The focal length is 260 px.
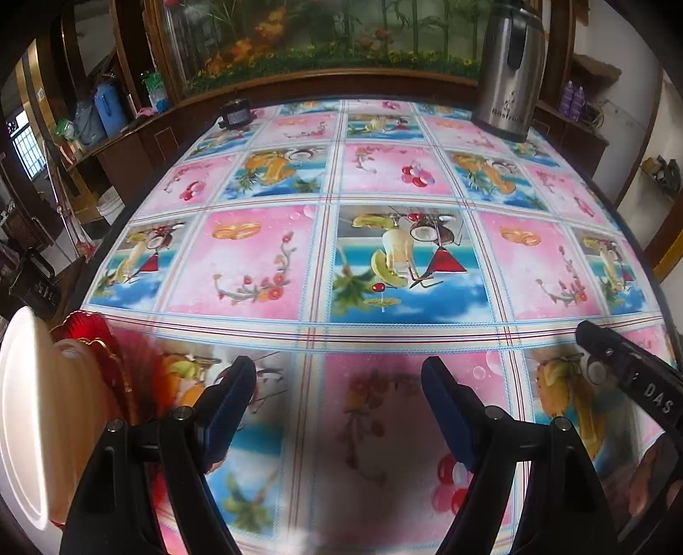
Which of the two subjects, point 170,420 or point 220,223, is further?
point 220,223

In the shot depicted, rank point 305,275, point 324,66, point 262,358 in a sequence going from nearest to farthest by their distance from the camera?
point 262,358 < point 305,275 < point 324,66

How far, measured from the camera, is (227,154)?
35.0cm

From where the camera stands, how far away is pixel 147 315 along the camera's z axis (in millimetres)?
192

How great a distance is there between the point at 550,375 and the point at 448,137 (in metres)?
0.376

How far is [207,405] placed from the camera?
0.253 ft

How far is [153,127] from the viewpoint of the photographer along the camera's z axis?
0.902 meters

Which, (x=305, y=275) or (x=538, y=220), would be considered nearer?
(x=305, y=275)

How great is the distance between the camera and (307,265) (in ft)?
0.689

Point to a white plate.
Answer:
(19,410)

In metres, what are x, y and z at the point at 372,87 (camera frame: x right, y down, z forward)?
(0.151, -0.897, 0.911)

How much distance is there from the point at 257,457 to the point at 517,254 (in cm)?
26.5

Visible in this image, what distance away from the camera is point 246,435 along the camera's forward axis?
0.449 ft

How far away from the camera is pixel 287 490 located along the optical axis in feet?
0.382

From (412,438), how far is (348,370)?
0.059 meters

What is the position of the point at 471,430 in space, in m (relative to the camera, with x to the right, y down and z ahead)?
(0.042, 0.045, 0.067)

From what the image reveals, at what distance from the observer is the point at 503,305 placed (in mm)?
177

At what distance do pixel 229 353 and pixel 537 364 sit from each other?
22.4cm
